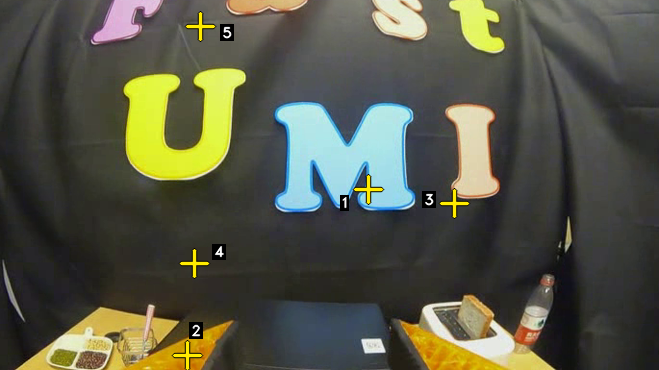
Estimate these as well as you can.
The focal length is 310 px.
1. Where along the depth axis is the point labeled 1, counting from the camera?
Approximately 758 millimetres.
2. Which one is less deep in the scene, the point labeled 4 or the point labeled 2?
The point labeled 2, by the look of it.
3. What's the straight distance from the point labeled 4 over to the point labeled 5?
Close to 709 millimetres.
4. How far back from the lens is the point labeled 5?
The point labeled 5 sits about 675 millimetres away.
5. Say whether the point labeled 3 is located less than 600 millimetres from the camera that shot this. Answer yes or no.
no
